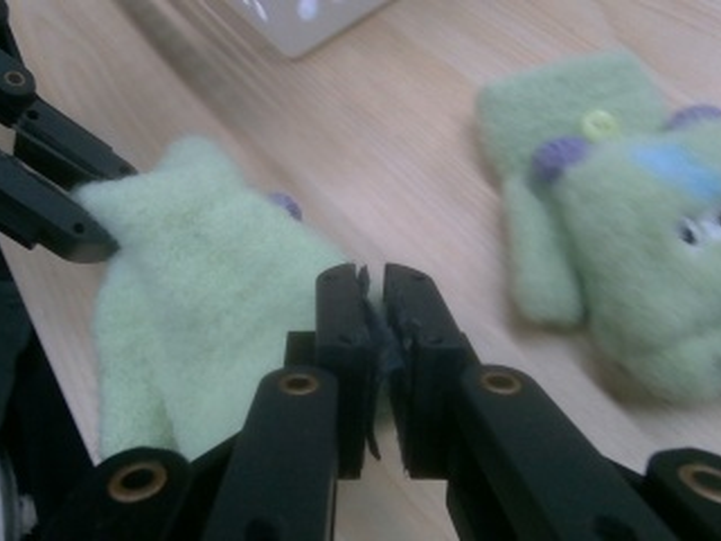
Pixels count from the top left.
proximity winner the point at (x=562, y=336) vs the point at (x=429, y=64):
The point at (x=562, y=336).
the point at (x=399, y=488) observed depth:
13.8 centimetres.
lens-to-point at (x=706, y=43) distance:
19.1 centimetres.
distance the point at (x=399, y=488) to the point at (x=562, y=336):
6.5 centimetres.
which farther the point at (x=79, y=34) vs the point at (x=404, y=237):
The point at (x=79, y=34).
the point at (x=75, y=66) distance to camera:
23.4 centimetres.
